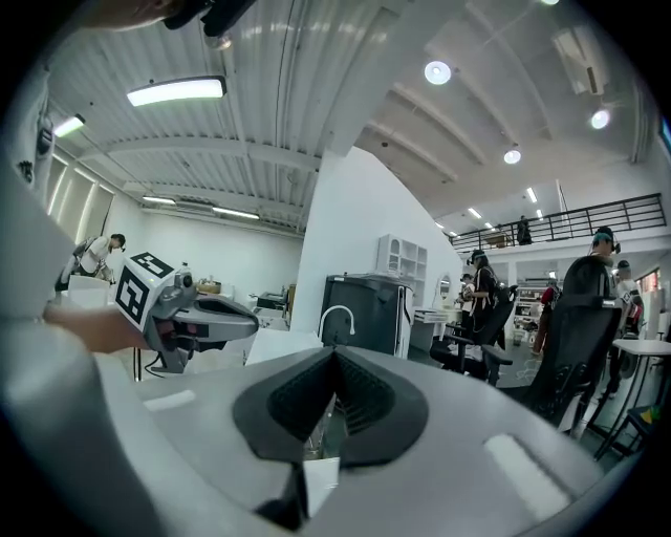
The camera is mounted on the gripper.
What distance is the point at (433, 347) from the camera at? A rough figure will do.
About 4 ft
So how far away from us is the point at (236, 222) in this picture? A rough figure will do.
About 13 ft
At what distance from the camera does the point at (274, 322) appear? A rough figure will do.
About 5 ft
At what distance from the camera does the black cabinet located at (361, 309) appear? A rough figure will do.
About 3 ft
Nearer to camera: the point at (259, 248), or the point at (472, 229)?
The point at (259, 248)
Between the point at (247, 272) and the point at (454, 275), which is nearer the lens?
The point at (454, 275)
